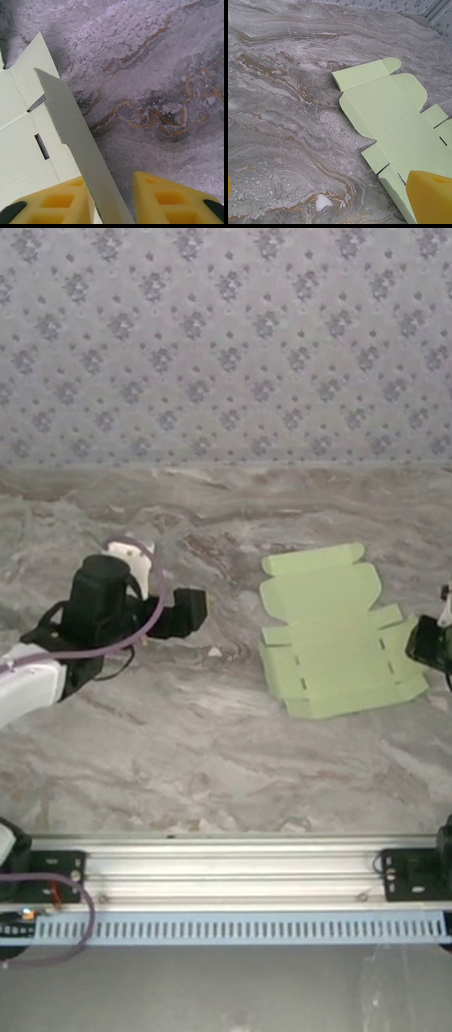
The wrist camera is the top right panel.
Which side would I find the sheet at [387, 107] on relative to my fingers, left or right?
Right
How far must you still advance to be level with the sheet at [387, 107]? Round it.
0.25 meters
